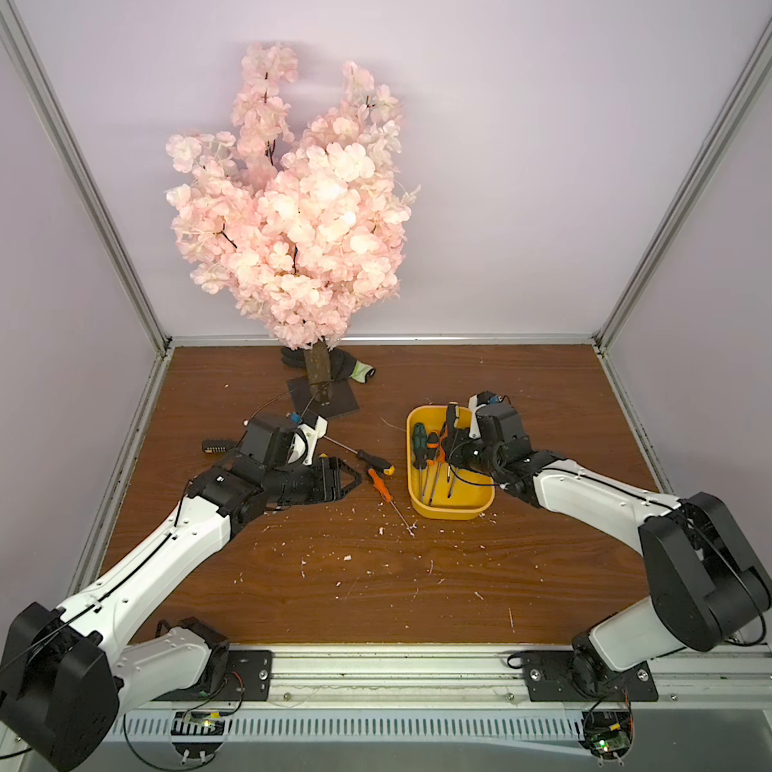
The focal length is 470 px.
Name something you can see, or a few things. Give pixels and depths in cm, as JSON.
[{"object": "pink artificial blossom tree", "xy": [304, 224], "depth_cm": 62.3}, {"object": "black screwdriver yellow cap", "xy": [389, 471], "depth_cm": 96.6}, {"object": "dark metal tree base plate", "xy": [341, 401], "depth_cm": 111.3}, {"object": "black green work glove", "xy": [344, 367], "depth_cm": 115.5}]
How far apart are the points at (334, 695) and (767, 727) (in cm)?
65.9
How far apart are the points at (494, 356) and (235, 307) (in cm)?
71.7
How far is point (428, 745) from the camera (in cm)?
69.7
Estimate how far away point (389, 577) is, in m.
0.85
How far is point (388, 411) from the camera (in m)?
1.10
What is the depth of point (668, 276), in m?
1.02
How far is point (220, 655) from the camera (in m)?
0.67
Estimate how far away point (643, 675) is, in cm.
74.3
